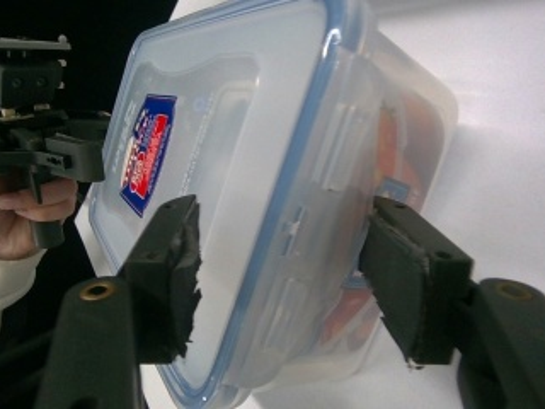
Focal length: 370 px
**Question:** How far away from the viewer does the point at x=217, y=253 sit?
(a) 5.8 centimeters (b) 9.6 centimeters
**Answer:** (b)

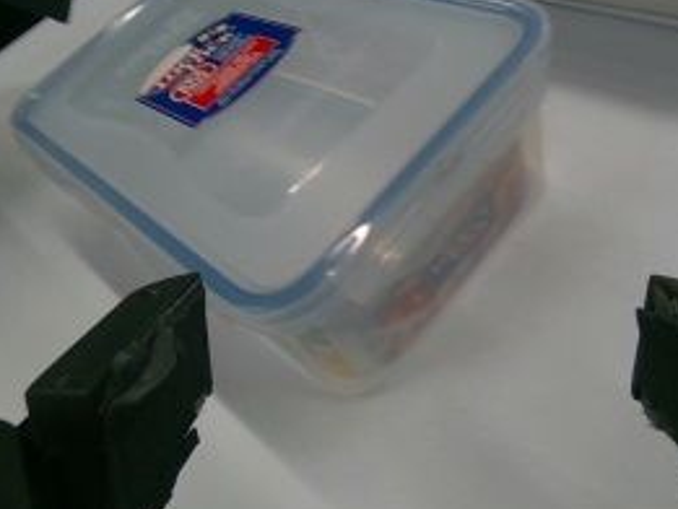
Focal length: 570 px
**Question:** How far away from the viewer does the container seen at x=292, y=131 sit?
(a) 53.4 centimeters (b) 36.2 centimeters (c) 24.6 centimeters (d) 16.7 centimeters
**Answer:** (d)

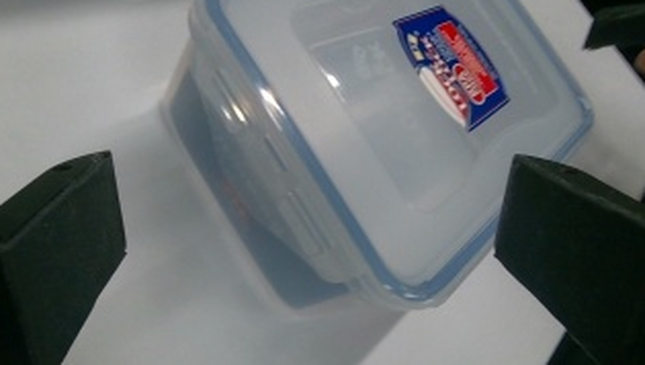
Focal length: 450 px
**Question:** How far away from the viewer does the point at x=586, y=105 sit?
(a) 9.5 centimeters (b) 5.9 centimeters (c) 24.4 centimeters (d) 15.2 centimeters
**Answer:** (c)

